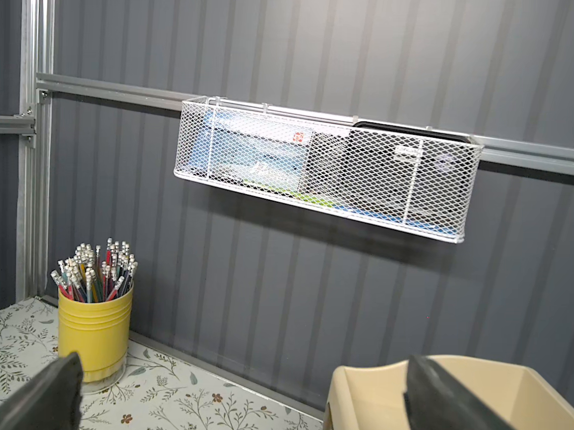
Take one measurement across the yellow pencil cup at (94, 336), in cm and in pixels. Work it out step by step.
Physical size ≈ 12.5 cm
Edge pixels: (93, 381), (95, 303)
Size in the image = sqrt((95 - 93)^2 + (381 - 303)^2) = 78 px
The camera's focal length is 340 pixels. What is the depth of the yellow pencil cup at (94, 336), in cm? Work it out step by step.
Distance from the camera = focal length * physical size / size in the image = 340 * 12.5 / 78 = 54.5 cm
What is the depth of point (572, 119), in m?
0.429
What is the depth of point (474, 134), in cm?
46.6
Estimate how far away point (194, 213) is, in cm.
65.5
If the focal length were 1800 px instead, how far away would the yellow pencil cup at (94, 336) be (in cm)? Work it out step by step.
Distance from the camera = focal length * physical size / size in the image = 1800 * 12.5 / 78 = 288.5 cm
